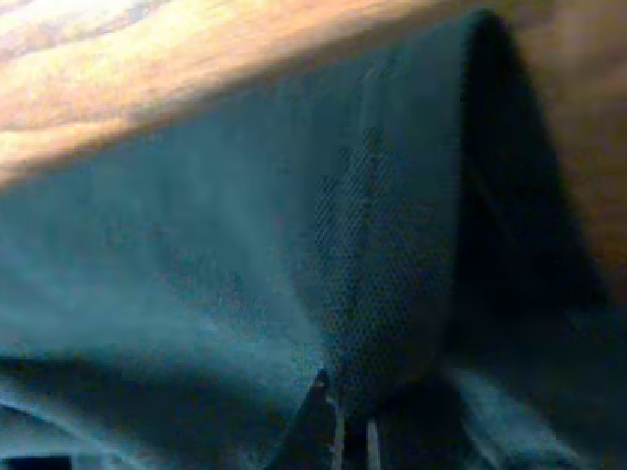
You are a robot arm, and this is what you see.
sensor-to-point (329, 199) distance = 0.099 m.
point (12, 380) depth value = 0.191 m.
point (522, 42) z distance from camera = 0.087 m.
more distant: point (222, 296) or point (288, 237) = Point (222, 296).
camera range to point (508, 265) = 0.092 m.
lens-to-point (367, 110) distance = 0.096 m.
